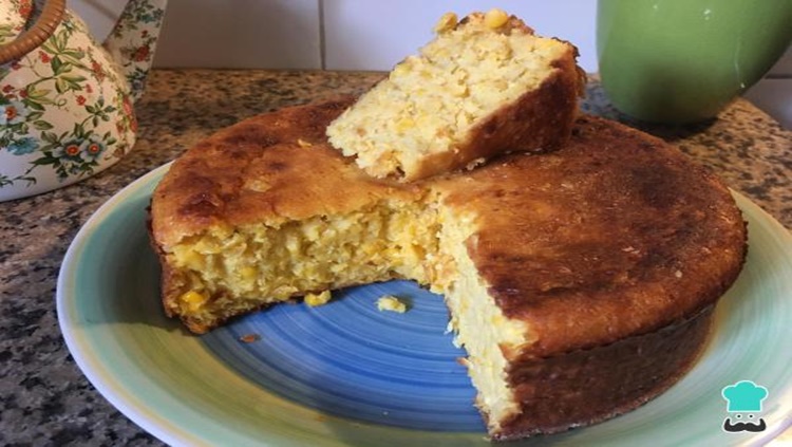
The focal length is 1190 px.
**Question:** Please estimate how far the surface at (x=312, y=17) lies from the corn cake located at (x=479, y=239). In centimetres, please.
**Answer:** 24.4

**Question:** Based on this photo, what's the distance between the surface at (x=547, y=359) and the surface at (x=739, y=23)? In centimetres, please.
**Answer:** 23.5

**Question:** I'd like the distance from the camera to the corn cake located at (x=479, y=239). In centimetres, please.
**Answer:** 44.0

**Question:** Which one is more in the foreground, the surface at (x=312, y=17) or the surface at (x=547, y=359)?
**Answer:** surface at (x=547, y=359)

